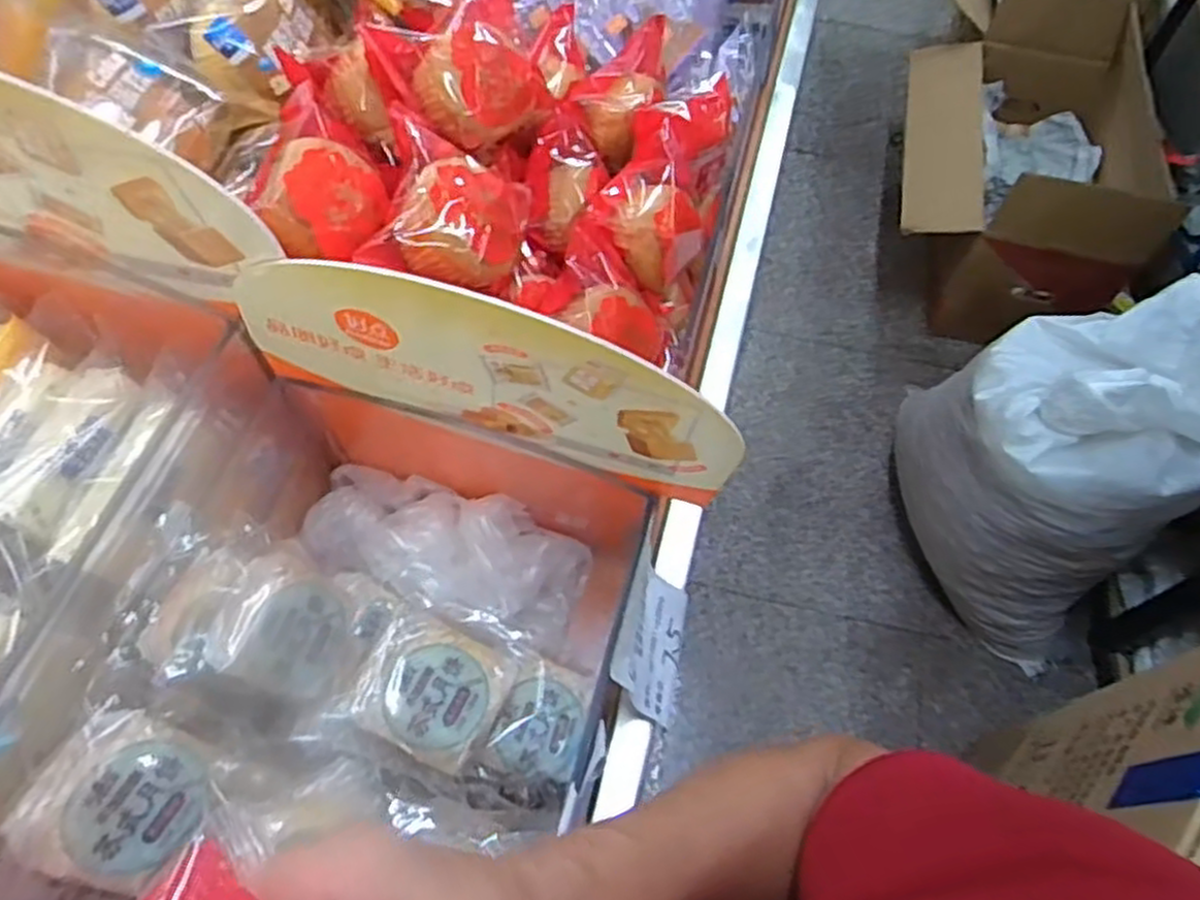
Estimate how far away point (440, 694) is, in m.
0.438
